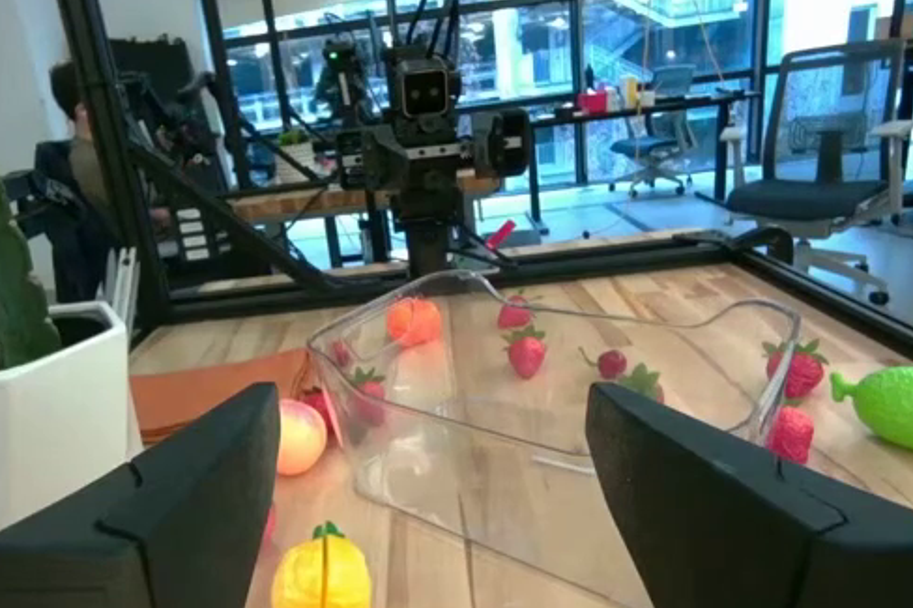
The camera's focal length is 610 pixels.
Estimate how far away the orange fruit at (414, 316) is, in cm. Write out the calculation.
Actual span ≈ 3.9 cm
Edge pixels: (414, 298), (414, 345)
Span in the image = 345 - 298 = 47 px
Depth = focal length · actual span / span in the image = 610 · 3.9 / 47 = 50.6 cm
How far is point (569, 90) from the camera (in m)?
3.734
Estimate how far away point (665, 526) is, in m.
0.084
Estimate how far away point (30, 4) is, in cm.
300.5
